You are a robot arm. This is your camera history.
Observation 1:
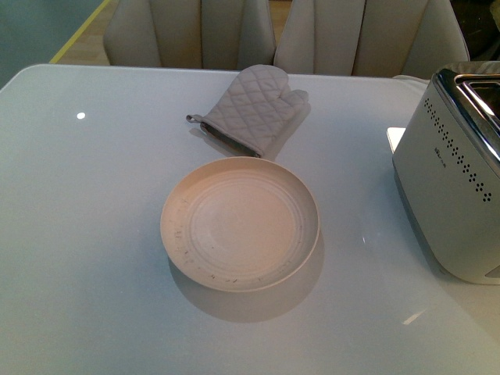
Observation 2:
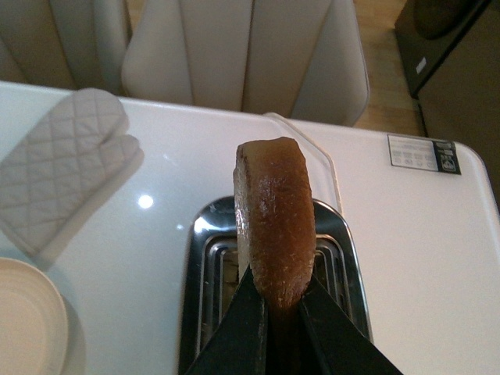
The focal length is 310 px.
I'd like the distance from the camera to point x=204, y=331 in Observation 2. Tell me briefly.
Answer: Its depth is about 23.9 cm.
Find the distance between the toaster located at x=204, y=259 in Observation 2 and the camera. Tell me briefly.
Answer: 26.5 cm from the camera.
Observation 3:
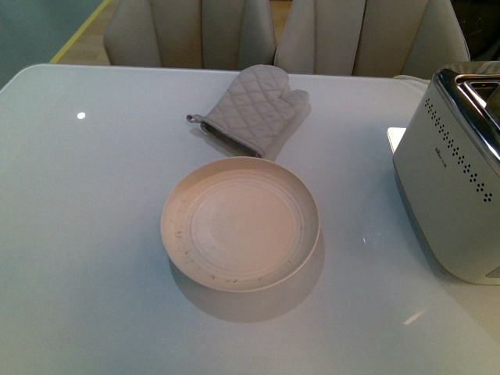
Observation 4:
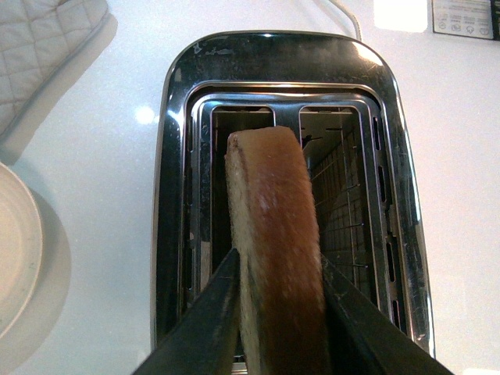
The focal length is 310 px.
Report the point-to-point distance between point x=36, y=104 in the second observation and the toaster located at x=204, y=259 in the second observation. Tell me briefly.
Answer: Approximately 49.8 cm.
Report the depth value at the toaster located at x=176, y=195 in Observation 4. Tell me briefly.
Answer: 17.3 cm from the camera.
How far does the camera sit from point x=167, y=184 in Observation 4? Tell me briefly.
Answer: Close to 17.5 cm.
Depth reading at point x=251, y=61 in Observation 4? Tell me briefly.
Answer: It's about 19.2 cm away.
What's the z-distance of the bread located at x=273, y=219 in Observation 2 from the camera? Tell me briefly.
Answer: About 8.3 cm from the camera.
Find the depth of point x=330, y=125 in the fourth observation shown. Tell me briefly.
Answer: Its depth is about 21.9 cm.
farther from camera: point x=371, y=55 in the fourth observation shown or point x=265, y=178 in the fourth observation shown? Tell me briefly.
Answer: That's point x=371, y=55 in the fourth observation shown.
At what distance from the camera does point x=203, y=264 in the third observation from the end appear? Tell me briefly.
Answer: Roughly 26.2 cm.
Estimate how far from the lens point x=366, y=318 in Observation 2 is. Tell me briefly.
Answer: The depth is 25.3 cm.
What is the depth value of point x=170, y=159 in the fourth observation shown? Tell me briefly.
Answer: It's roughly 17.8 cm from the lens.
